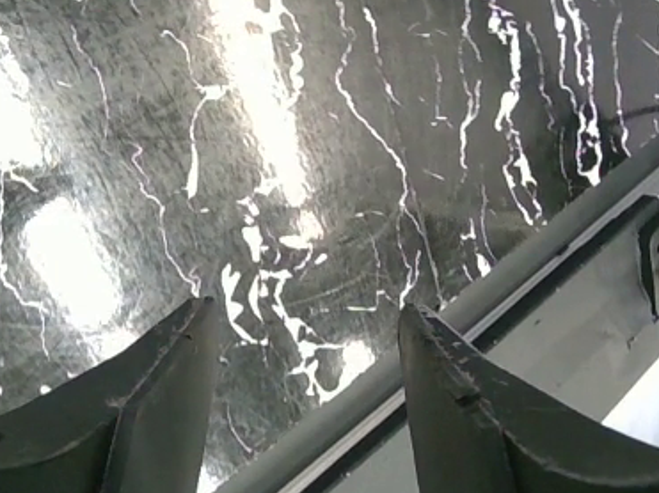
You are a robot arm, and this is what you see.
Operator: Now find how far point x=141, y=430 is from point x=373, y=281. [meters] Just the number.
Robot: 0.235
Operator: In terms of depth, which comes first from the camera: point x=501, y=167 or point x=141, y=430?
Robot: point x=141, y=430
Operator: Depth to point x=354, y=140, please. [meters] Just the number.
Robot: 0.298
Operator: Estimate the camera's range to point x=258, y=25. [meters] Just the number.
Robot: 0.258
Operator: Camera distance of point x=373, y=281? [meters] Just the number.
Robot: 0.321
